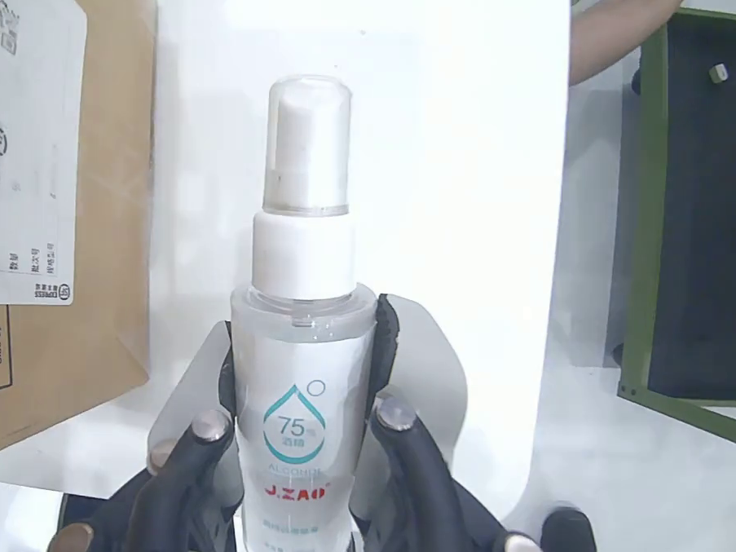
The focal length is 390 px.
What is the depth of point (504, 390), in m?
0.22
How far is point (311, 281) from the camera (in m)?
0.10
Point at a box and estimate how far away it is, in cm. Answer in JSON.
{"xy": [37, 373], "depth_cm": 14.9}
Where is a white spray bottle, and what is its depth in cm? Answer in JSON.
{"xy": [305, 320], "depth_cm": 9.5}
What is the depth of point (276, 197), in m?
0.09
